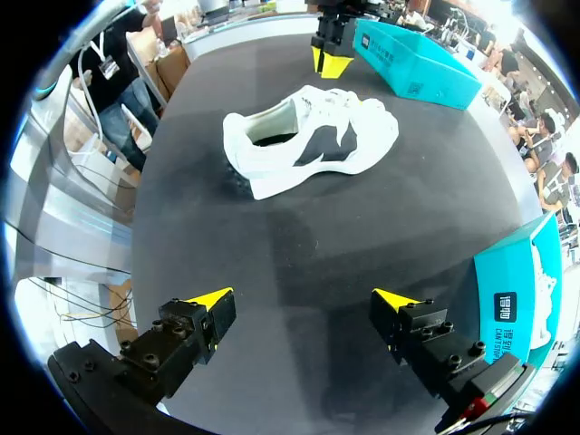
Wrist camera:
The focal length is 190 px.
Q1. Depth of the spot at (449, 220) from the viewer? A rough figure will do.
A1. 27 cm.

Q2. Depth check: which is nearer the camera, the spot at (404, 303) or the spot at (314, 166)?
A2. The spot at (404, 303) is in front.

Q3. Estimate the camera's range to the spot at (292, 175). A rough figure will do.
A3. It's roughly 27 cm from the lens.

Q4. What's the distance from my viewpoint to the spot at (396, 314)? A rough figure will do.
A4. About 7 cm from the camera.

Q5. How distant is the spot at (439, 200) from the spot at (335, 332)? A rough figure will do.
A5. Roughly 28 cm in a straight line.

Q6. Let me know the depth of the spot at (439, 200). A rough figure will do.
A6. About 28 cm.

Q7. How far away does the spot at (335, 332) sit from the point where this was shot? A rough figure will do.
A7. I'd estimate 23 cm.

